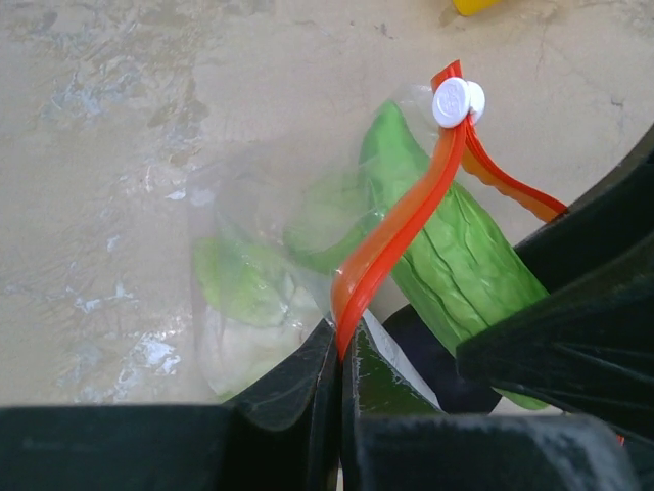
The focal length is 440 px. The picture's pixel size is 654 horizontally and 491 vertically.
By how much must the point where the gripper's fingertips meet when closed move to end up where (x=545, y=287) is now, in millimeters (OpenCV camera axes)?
(84, -8, 27)

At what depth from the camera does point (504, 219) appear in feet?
1.205

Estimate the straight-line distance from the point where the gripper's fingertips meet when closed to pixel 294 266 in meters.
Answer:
0.205

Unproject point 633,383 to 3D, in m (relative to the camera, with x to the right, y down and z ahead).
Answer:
(0.091, 0.041, 0.122)

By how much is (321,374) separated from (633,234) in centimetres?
13.0

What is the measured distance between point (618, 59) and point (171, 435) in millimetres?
503

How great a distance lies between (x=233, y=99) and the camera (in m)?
0.374

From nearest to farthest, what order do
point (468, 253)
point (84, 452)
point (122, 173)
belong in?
point (84, 452) → point (468, 253) → point (122, 173)

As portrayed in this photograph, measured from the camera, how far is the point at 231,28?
1.257 ft

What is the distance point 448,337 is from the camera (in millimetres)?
159

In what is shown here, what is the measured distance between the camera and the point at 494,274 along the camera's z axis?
0.490 feet

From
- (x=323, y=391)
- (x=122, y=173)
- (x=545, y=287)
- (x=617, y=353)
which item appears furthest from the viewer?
(x=122, y=173)

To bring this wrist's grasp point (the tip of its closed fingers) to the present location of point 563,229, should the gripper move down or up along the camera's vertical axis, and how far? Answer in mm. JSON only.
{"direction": "up", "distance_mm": 31}

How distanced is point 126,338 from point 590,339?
31.8cm

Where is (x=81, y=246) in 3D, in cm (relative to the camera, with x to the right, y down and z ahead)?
(-18.5, 0.1, 35.1)

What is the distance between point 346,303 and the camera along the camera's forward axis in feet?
0.395

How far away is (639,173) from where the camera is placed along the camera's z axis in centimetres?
14.0

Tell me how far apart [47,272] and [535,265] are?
0.342 metres

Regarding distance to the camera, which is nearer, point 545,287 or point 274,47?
point 545,287

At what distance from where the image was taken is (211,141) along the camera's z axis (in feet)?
1.207

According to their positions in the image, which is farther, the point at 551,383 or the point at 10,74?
the point at 10,74

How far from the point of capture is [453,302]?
151mm

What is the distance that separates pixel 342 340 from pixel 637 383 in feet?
0.292

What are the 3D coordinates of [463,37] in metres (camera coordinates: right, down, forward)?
(0.125, -0.190, 0.391)

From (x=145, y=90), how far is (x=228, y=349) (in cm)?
21.9

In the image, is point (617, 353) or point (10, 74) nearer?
point (617, 353)

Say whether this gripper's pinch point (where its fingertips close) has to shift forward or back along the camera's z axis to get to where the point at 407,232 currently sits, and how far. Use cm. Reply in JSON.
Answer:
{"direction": "back", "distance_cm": 1.8}
